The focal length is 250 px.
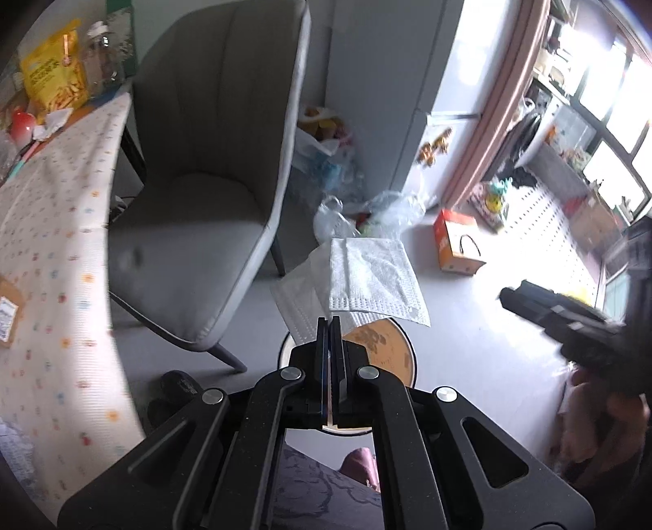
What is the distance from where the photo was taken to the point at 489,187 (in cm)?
120.3

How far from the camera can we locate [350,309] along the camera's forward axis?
0.120 m

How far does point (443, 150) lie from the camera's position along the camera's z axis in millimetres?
800

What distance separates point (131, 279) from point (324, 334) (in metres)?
0.501

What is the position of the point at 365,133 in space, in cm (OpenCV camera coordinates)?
(15.4, -49.4, 87.4)

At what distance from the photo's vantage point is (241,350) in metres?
0.770

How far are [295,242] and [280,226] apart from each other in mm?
111

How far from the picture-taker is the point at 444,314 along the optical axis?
91.8cm

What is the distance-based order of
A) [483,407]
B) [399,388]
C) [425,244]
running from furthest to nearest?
[425,244] → [483,407] → [399,388]

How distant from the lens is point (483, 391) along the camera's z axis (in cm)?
75.7

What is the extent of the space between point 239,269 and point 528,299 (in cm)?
43.6

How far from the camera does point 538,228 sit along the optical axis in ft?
4.283

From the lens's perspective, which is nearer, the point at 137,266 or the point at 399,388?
the point at 399,388

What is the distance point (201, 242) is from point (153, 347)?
1.886ft

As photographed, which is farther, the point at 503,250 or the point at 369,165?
the point at 503,250

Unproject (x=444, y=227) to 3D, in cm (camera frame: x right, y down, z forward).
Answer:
(52.8, -15.0, 102.4)

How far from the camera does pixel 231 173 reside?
57.1cm

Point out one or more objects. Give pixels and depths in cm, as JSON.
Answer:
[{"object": "white tissue", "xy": [375, 277], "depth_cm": 14.3}]
